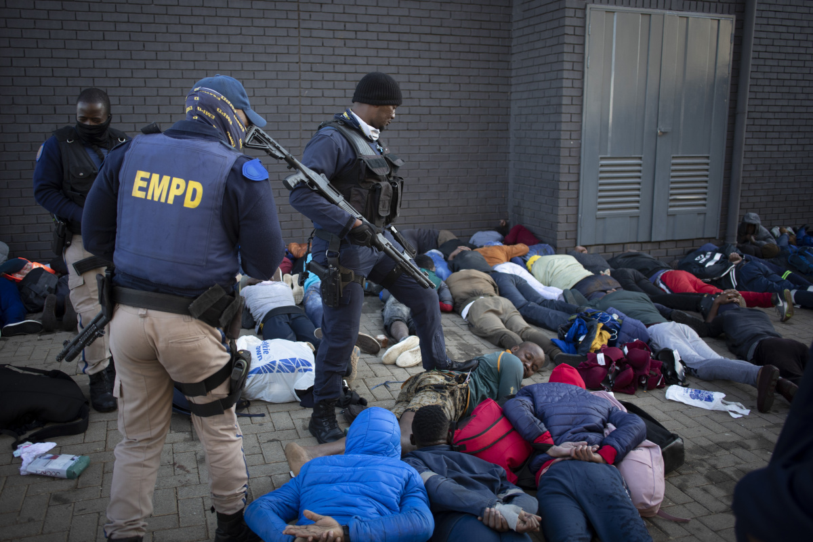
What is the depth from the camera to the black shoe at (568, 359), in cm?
452.3
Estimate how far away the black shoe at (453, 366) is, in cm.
396.9
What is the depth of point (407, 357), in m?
4.668
